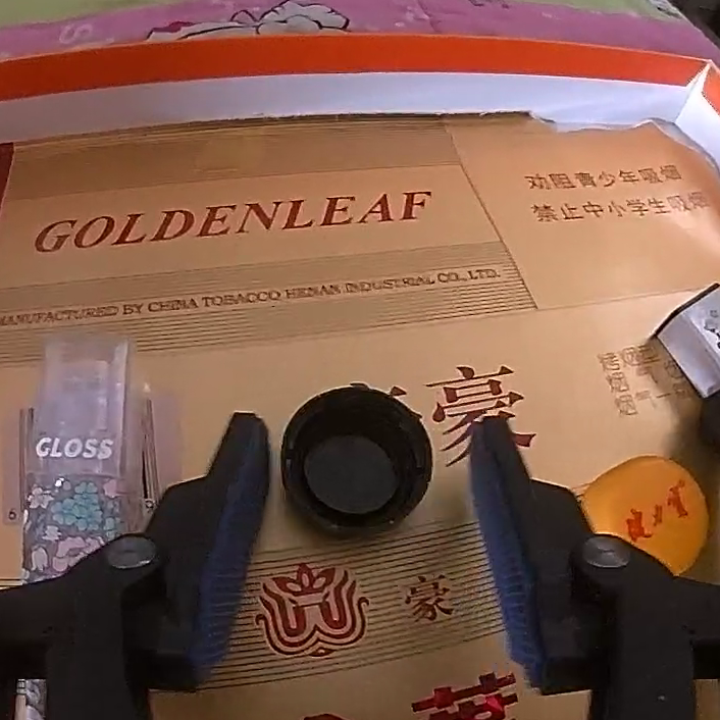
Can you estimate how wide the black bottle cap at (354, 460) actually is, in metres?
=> 0.03 metres
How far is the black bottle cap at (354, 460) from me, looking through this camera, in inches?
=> 5 inches
